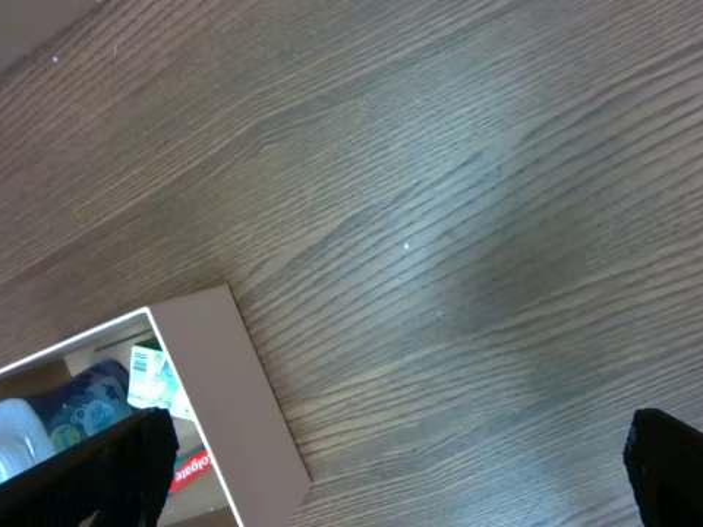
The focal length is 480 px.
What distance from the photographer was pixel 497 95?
1.115 ft

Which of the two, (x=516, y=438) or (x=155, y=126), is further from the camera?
(x=155, y=126)

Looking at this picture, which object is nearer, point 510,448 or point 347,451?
point 510,448

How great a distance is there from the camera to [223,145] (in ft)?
1.32

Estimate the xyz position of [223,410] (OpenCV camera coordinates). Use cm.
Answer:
(-8.9, 10.3, 34.1)

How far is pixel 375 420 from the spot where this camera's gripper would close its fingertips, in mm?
311

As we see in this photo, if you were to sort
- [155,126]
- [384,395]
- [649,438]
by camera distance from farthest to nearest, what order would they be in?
[155,126]
[384,395]
[649,438]

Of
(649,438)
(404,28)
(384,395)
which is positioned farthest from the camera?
(384,395)

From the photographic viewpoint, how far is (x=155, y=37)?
16.06 inches

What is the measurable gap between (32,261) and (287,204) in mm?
256

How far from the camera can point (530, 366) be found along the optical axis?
353 mm

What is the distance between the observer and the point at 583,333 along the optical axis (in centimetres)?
34.1

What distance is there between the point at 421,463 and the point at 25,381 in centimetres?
33.4

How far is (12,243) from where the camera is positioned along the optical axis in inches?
18.40

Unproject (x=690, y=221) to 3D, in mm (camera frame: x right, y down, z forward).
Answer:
(239, -29, 314)

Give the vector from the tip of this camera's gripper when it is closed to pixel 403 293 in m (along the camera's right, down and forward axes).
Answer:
(0.033, -0.011, 0.279)

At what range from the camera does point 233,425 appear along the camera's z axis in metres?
0.34

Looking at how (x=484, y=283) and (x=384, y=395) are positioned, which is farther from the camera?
(x=384, y=395)

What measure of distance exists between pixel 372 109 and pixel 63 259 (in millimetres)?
313

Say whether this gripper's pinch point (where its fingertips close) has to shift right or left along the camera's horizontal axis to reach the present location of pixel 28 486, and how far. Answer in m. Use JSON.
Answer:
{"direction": "left", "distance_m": 0.051}

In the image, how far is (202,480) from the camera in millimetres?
438

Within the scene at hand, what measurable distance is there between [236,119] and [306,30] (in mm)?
90

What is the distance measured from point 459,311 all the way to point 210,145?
9.62 inches

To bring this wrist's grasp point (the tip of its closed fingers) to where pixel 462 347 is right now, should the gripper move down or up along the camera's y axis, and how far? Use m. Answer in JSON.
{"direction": "down", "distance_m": 0.031}

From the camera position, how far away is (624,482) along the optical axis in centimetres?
34.4

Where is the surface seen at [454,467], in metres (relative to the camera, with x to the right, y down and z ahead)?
(0.084, 0.165, 0.377)

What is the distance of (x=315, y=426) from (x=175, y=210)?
22.0 cm
